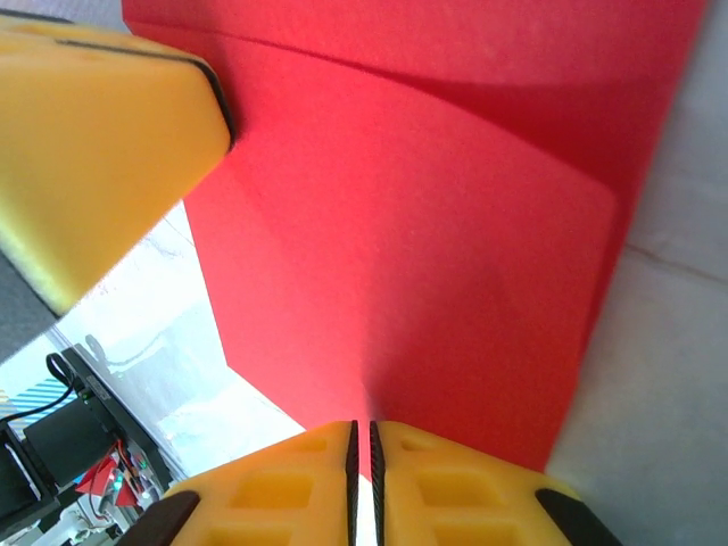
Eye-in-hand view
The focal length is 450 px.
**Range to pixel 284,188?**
~0.076 m.

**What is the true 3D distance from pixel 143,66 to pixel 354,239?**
~0.039 m.

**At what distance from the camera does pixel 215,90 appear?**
~0.074 m.

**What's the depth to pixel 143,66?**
~0.063 m.

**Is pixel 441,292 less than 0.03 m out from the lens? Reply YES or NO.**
NO.

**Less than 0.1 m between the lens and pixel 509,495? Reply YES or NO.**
YES.

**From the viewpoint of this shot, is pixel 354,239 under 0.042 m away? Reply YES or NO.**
NO.

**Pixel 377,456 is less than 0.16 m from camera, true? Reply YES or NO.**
YES.

